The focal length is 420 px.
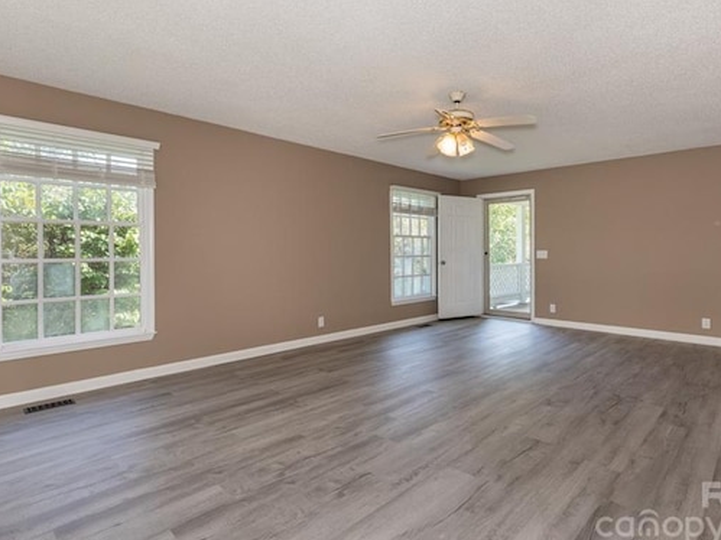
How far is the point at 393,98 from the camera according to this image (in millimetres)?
3576

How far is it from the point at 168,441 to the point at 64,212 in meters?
2.23

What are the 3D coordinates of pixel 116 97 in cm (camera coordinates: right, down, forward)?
(-211, -150, 375)

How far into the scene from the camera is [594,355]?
14.9 ft

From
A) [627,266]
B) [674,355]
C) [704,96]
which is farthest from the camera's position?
[627,266]

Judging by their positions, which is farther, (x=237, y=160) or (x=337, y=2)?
(x=237, y=160)

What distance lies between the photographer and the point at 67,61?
3065 mm

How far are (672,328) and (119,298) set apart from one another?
6.43m

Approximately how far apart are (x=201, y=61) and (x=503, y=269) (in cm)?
765

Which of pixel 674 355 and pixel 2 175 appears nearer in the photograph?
pixel 2 175

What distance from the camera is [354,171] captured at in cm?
583

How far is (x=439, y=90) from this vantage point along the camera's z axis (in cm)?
334

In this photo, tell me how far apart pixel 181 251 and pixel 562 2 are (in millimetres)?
3771

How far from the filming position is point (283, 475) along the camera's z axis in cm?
233

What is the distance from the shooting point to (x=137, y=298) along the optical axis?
4.10m

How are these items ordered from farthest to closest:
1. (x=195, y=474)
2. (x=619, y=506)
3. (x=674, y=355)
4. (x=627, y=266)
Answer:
(x=627, y=266) → (x=674, y=355) → (x=195, y=474) → (x=619, y=506)

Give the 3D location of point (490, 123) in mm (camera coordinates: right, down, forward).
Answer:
(1009, -1135, 3145)

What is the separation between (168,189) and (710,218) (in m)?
6.25

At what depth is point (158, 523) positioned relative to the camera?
6.42 feet

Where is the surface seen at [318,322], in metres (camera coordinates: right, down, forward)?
(-0.52, 0.67, 5.47)

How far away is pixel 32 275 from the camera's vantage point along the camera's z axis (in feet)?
11.7

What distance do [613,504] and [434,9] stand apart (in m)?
2.68
